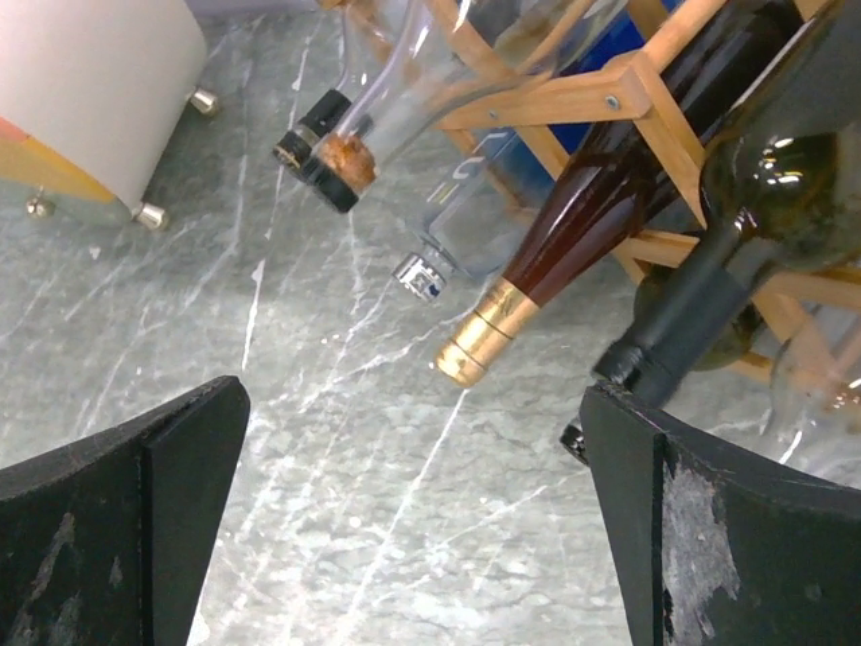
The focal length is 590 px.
If the image were mistakenly rotated a full 360 degrees, which side of centre would the orange-tan wine rack @ x=616, y=93 land on, left or right?
right
Would cropping away the right half of the photo leave the bottle @ x=846, y=131 in it?
no
